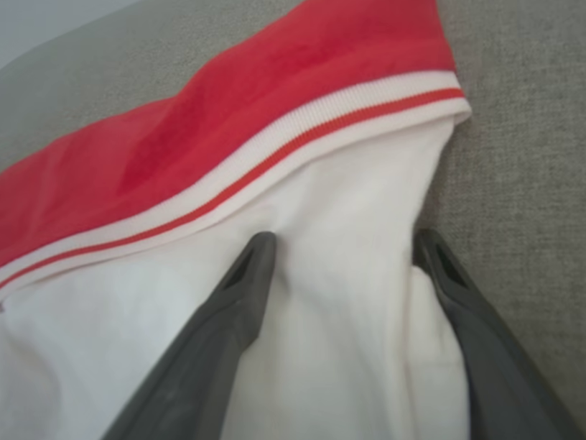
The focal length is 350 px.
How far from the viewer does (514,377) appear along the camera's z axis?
5.7 centimetres

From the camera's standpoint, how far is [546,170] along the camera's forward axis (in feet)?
0.26

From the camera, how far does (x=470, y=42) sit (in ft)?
0.35

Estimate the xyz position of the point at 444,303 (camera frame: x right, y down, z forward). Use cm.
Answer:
(3.3, 1.8, 7.3)

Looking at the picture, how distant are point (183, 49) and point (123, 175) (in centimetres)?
9.9

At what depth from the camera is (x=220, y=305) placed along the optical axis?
0.08 meters

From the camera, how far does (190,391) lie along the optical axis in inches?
2.68

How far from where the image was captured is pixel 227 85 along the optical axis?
116mm

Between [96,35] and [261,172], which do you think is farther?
[96,35]

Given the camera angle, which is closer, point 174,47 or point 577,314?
point 577,314

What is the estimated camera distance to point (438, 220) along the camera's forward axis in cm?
8.8

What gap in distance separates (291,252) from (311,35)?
65mm

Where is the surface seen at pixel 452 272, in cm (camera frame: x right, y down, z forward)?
(3.6, 1.2, 7.7)

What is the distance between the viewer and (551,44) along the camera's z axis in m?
0.09

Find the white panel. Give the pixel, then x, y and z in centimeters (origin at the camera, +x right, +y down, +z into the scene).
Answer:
(341, 184), at (1.4, -1.0, 9.8)

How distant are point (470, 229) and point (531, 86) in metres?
0.05

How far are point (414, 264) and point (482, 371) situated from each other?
0.095 feet

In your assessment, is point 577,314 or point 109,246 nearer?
point 577,314
